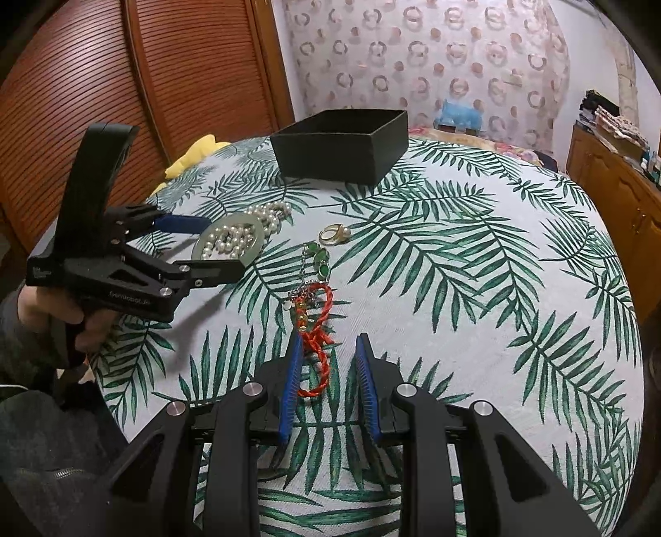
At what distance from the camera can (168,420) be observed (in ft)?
0.177

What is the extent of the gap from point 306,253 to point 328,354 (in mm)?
85

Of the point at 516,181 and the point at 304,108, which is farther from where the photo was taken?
the point at 304,108

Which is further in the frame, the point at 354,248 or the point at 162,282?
the point at 354,248

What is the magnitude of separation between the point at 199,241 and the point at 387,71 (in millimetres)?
2125

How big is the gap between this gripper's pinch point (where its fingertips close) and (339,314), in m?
0.027

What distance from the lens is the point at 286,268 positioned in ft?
0.606

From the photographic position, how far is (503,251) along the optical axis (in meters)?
0.160

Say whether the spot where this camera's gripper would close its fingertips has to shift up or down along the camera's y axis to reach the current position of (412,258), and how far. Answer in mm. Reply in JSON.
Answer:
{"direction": "up", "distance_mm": 51}

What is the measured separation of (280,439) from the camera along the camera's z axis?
0.200 feet

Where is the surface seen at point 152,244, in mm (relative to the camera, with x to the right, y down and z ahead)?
(-216, -42, 255)

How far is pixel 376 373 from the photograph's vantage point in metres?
0.091

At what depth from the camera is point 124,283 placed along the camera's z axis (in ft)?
0.346

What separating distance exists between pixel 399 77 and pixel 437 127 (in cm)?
51.7

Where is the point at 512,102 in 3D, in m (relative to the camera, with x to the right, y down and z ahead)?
(1.362, -1.309, 1.166)

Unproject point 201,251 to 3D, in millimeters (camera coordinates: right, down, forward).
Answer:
(-116, -25, 212)

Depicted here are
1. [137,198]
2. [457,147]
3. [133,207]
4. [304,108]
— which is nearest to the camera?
[133,207]

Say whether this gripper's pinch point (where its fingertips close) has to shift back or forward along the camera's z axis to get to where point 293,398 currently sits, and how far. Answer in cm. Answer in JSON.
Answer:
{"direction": "back", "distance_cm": 4.8}

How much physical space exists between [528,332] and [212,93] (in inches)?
52.15

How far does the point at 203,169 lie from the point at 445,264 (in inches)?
17.64

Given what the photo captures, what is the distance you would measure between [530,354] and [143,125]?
1206 mm

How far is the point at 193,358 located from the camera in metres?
0.144

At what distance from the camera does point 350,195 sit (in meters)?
0.239

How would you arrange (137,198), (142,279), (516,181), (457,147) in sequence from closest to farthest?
(142,279), (516,181), (457,147), (137,198)

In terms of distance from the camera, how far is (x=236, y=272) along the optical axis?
0.176 metres

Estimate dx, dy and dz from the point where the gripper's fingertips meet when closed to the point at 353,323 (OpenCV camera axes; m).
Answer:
(0.013, -0.011, 0.016)

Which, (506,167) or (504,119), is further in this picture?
(504,119)
